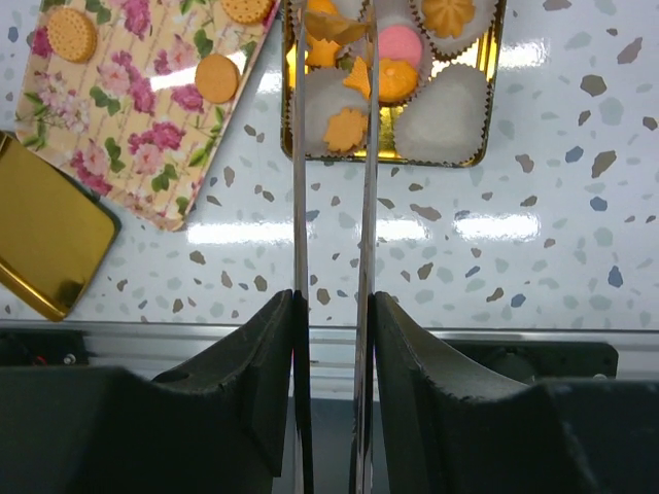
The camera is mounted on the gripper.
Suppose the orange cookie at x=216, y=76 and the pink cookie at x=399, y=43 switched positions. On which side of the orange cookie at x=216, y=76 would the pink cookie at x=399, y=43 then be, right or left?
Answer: left
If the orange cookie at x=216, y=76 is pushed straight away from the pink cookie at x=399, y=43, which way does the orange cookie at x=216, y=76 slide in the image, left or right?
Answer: left
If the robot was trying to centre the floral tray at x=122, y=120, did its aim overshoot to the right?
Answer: yes
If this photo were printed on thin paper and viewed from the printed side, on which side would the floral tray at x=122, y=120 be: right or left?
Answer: left
